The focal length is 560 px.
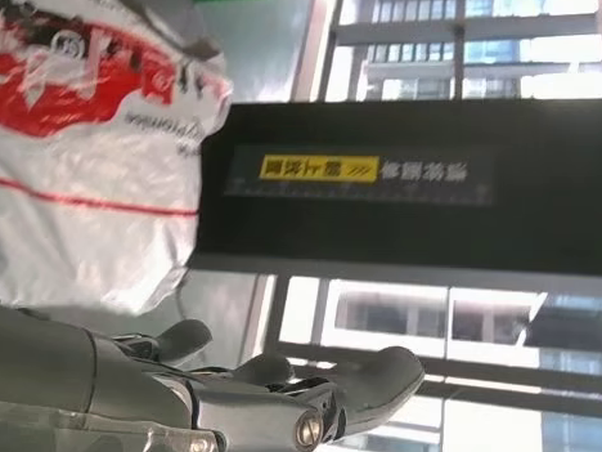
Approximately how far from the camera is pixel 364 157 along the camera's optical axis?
28.3 cm

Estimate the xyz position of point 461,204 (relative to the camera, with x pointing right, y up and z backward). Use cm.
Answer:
(7.3, 1.0, -25.9)

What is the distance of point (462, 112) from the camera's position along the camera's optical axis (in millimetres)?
281

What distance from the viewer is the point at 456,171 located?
0.267 m

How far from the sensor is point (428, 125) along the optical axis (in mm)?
282

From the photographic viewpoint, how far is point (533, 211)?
25.0 cm

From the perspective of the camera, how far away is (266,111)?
31.2 centimetres

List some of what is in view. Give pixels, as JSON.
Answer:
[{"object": "package", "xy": [50, 166]}]

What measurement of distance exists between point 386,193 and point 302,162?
4.8cm

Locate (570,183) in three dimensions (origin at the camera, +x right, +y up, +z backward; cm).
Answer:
(11.9, 1.9, -25.1)

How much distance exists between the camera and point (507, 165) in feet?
0.861

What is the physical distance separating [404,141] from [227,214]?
0.098 meters

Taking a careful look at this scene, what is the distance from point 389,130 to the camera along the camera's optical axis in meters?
0.287

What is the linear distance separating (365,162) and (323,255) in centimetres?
5.3

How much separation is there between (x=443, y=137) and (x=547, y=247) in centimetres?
7.3
